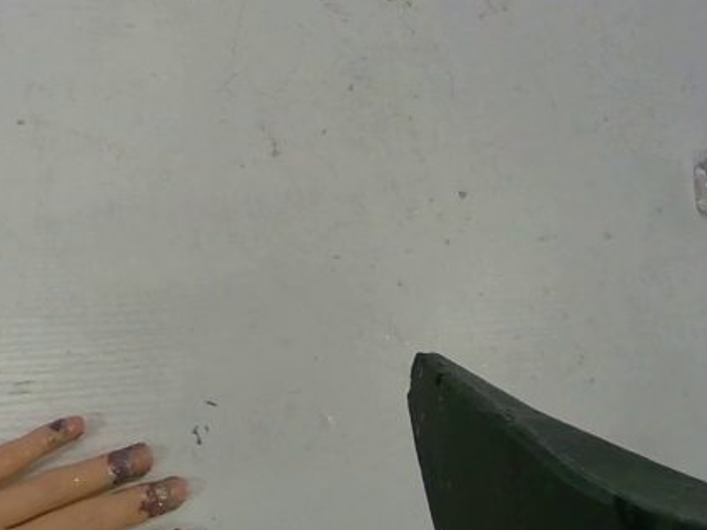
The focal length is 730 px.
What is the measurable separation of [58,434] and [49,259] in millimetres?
86

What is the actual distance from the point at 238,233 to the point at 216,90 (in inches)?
3.20

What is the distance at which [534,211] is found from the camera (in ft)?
1.451

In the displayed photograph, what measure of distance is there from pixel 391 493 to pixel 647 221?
23.5 centimetres

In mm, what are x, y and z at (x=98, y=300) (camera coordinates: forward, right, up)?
(329, -120, -17)

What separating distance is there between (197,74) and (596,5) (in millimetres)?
279

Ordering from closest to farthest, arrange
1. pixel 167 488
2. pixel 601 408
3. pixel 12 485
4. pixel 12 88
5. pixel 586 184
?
pixel 12 485
pixel 167 488
pixel 12 88
pixel 601 408
pixel 586 184

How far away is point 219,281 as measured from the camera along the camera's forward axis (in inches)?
13.97

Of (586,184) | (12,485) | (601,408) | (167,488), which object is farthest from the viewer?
(586,184)

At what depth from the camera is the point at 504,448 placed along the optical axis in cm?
10.4

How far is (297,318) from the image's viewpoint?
1.199 ft

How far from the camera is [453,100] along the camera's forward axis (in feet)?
1.458

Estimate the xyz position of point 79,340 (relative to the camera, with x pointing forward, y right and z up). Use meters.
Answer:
(0.320, -0.126, -0.035)

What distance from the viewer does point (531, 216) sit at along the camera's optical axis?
440mm

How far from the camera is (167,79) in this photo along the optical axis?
377mm

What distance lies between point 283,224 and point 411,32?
0.153 metres

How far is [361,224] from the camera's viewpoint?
39.5 centimetres

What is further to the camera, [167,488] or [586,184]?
[586,184]

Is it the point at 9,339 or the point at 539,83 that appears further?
the point at 539,83

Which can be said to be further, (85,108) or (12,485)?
(85,108)

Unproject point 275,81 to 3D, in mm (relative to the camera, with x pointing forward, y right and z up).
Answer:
(402, -44, 101)

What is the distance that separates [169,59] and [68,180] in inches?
3.53

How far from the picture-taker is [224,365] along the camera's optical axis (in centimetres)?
34.4
